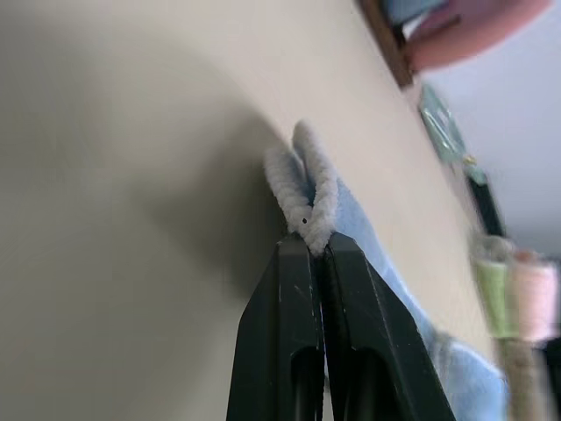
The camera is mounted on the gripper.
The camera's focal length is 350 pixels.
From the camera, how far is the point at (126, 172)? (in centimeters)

9.7 cm

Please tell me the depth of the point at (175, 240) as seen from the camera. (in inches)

4.0 in

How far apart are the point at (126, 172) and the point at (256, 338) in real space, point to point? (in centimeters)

6.2 cm

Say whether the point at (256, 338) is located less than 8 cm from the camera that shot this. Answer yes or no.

yes

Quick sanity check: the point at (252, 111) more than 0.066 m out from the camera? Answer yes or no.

yes

